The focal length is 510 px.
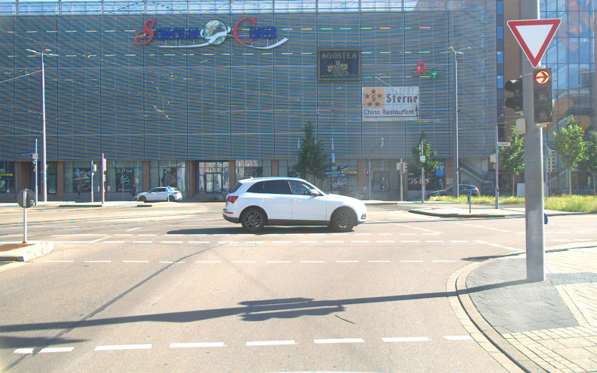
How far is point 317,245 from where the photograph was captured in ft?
41.1

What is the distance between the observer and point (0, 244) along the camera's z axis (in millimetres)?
11392

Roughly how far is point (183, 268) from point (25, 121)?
209 feet

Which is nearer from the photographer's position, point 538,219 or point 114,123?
point 538,219

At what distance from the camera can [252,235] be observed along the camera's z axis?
47.6 ft

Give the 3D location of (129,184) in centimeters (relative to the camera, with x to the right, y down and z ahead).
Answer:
(-2112, -23, 6369)

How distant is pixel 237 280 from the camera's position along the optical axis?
320 inches

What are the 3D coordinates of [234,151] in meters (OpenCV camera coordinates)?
(-7.92, -4.16, 62.75)

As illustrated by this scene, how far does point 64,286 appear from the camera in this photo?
7.36m

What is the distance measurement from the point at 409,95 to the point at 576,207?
38.5 metres

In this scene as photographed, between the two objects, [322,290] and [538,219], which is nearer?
[322,290]

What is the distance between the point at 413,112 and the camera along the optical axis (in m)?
62.1

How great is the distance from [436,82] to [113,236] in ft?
179

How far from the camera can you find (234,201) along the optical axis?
50.3 feet

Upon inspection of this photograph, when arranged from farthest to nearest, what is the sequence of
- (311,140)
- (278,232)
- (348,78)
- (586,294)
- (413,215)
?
(348,78) > (311,140) > (413,215) > (278,232) > (586,294)

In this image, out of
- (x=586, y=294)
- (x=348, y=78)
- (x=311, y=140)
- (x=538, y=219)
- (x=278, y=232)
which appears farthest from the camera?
(x=348, y=78)

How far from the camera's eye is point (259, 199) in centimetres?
1539

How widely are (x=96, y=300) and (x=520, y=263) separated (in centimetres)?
758

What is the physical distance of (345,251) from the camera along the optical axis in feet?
38.0

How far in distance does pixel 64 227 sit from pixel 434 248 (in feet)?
40.2

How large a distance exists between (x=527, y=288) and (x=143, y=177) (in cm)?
6050

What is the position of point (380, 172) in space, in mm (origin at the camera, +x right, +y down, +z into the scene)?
(10558, -1689, 65020)

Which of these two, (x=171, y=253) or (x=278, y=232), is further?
(x=278, y=232)
